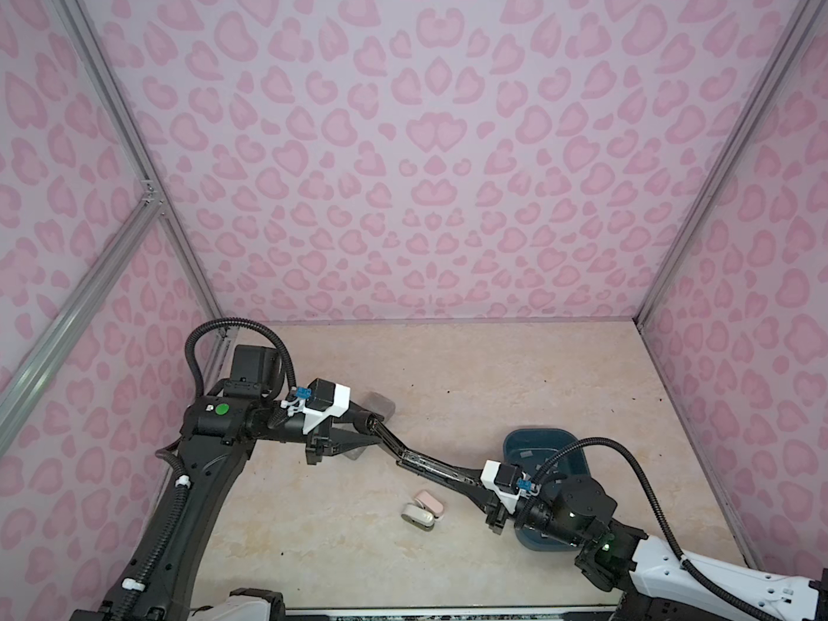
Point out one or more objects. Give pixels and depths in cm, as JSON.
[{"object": "pink mini stapler", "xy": [427, 501], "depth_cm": 87.7}, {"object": "white mini stapler", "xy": [414, 515], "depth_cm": 86.4}]
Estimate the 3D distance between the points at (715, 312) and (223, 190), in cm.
114.1
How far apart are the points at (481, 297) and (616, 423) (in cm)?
46.7
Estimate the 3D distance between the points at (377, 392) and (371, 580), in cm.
41.9
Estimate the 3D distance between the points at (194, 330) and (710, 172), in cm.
106.2
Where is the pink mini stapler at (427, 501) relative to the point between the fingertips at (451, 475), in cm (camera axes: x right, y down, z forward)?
-3.0, 9.8, 17.7
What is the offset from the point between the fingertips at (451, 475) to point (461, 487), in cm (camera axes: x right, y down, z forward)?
1.5, 1.8, -0.6
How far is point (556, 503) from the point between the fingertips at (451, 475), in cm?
16.7
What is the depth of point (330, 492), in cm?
92.7
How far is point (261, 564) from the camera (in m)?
0.83
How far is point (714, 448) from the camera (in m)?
1.00
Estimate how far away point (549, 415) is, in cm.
104.2
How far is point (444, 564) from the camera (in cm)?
82.9
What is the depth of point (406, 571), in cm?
82.2
